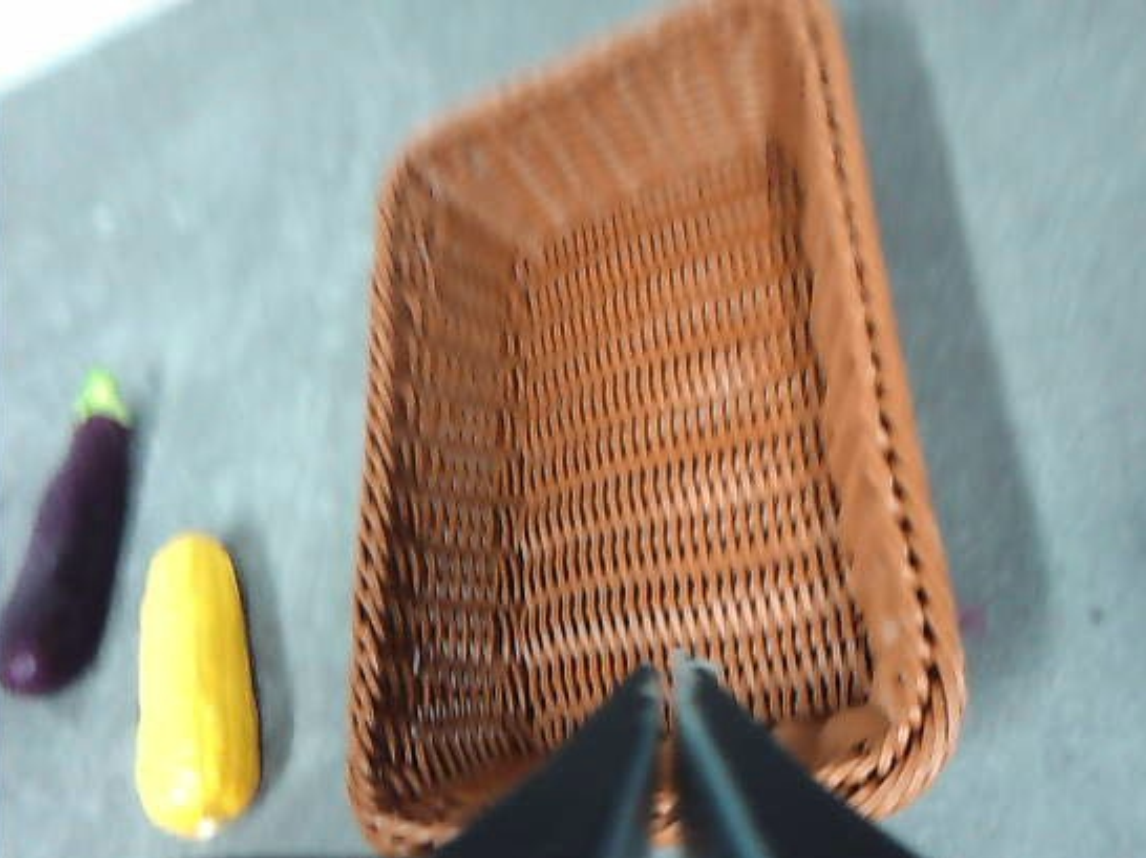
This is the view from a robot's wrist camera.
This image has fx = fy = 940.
**Question:** depth from camera for the yellow vegetable
I need it in centimetres. Just the number.
**Answer:** 37.2

**Question:** Can I get the width of the yellow vegetable in centimetres? Just the number.
**Answer:** 4.4

**Question:** How long is the yellow vegetable please in centimetres? Just the number.
**Answer:** 12.9

**Question:** Estimate the distance from the camera to the purple eggplant. I need it in centimetres. Just the number.
**Answer:** 44.3

